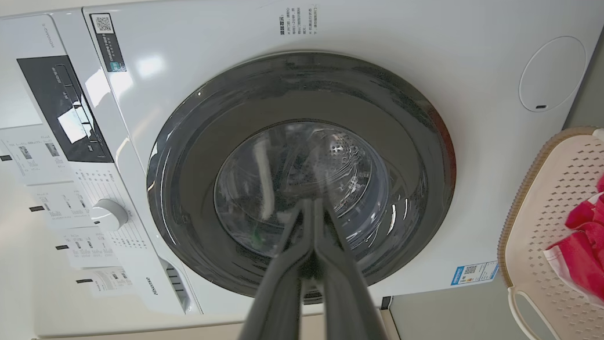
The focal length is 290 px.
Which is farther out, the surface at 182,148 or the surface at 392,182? surface at 392,182
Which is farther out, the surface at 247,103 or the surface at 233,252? surface at 233,252
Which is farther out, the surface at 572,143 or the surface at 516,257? surface at 516,257
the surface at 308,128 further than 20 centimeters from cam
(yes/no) Yes
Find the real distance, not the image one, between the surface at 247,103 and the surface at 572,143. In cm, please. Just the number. 45.5
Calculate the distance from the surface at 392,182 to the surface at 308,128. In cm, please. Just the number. 18.0
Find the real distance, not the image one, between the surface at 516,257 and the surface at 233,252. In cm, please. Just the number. 53.6
